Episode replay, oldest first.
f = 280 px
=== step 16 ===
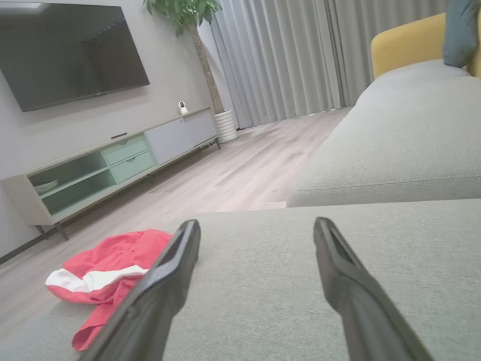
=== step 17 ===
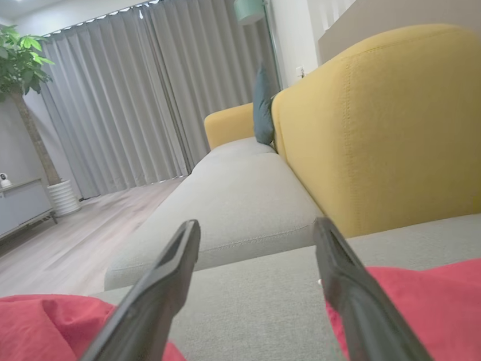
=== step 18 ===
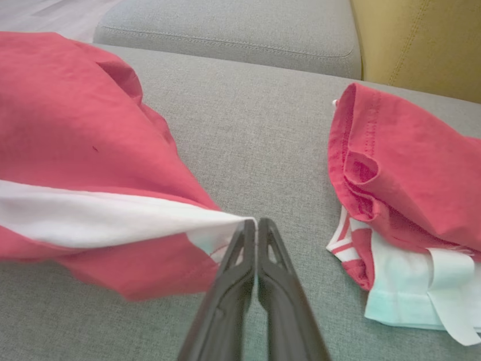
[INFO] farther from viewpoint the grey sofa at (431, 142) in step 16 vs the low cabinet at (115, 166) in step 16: The low cabinet.
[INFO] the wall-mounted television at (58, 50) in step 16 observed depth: 2.2 metres.
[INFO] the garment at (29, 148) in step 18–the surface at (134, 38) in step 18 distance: 0.5 metres.
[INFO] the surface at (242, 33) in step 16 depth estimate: 3.8 metres.
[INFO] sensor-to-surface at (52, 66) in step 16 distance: 2.2 metres.
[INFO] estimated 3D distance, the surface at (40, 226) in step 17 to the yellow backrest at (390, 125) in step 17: 3.4 metres.
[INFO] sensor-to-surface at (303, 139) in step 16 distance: 2.5 metres.
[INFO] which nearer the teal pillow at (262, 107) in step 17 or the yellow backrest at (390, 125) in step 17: The yellow backrest.
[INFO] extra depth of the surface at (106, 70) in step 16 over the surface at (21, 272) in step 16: 0.9 metres.
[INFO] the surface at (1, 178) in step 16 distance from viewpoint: 1.9 metres.
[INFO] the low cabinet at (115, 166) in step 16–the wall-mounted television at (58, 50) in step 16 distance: 0.9 metres.
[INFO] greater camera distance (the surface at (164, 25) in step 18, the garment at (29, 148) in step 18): The surface at (164, 25) in step 18.
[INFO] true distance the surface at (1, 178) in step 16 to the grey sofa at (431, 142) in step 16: 2.4 metres.
